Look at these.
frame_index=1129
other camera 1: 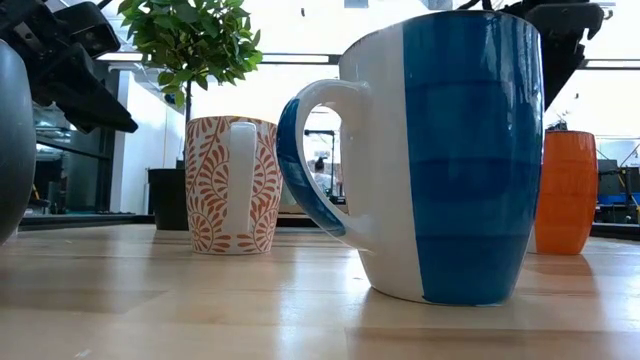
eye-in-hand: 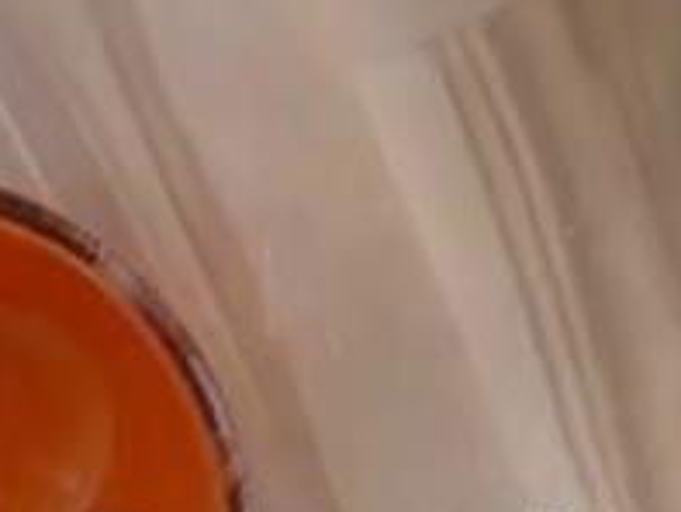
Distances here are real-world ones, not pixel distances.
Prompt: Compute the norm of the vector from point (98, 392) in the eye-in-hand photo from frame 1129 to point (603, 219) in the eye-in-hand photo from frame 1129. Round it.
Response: 4 inches

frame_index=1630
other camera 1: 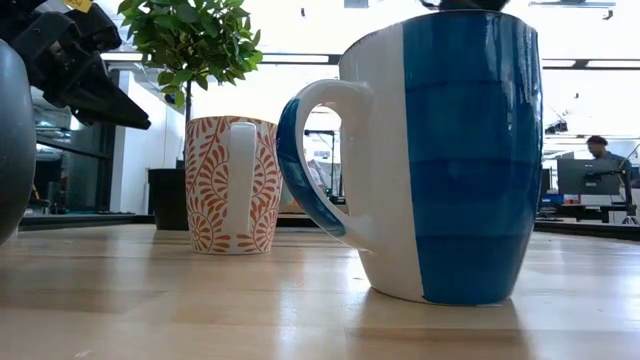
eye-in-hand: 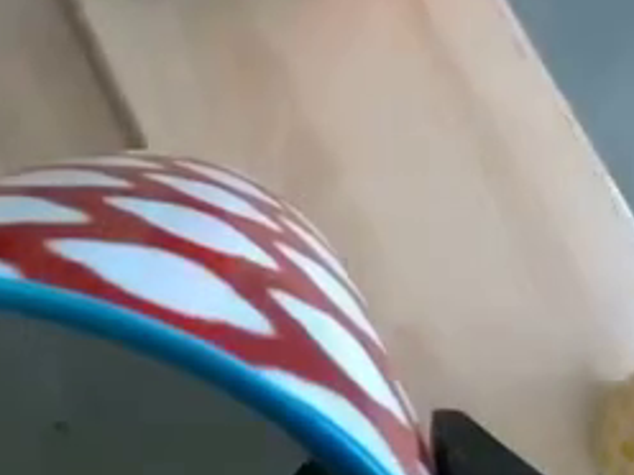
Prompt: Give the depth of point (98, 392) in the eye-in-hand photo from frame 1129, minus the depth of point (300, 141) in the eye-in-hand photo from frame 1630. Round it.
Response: -5 inches

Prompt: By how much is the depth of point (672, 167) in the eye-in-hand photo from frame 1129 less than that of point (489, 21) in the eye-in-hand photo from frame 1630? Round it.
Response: 7 inches

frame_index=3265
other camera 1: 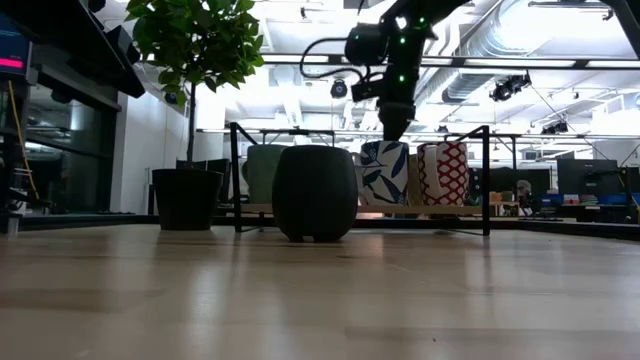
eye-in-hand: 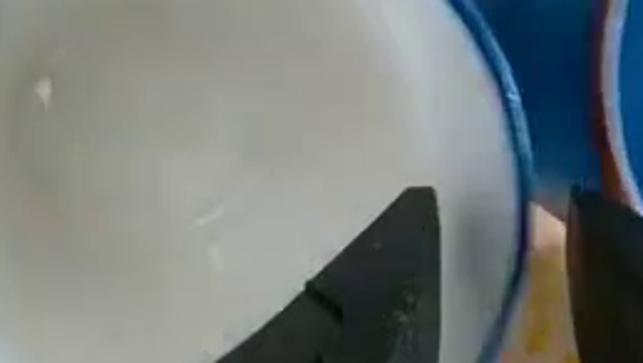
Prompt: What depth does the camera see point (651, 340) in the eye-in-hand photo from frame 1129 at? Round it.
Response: 10 inches

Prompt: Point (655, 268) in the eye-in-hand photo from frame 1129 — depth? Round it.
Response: 10 inches

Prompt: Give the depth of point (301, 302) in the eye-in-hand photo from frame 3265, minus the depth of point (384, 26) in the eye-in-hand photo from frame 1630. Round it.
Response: -12 inches

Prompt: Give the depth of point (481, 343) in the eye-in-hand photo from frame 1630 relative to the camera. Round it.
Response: 13 inches

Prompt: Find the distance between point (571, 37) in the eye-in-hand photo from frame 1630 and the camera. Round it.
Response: 66 inches

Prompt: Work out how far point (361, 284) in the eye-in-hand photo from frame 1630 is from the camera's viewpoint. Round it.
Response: 13 inches

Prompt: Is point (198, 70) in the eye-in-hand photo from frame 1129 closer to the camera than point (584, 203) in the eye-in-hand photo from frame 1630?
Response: Yes

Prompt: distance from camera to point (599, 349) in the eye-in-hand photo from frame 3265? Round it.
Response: 4 inches

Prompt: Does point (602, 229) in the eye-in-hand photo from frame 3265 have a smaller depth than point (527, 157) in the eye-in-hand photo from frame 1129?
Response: Yes

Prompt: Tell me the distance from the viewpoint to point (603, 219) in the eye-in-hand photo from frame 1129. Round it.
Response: 10 inches

